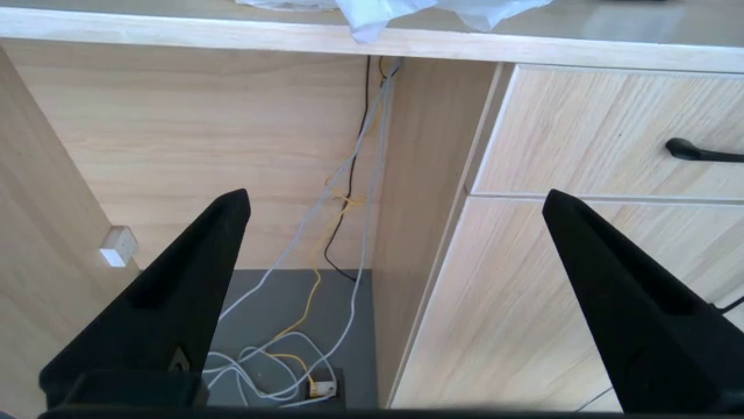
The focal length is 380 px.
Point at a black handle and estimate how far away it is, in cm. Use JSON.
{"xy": [680, 147], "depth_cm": 32.3}
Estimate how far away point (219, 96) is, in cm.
73.2
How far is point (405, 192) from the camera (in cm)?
62.7
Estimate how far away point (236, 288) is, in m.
1.119
